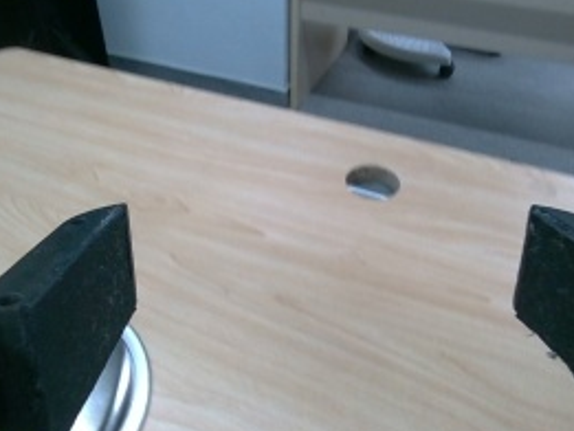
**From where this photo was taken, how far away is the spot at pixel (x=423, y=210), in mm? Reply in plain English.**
Depth: 415mm.

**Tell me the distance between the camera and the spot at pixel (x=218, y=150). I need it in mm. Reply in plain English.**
476mm, roughly.

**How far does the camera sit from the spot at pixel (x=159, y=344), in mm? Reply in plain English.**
Close to 317mm.

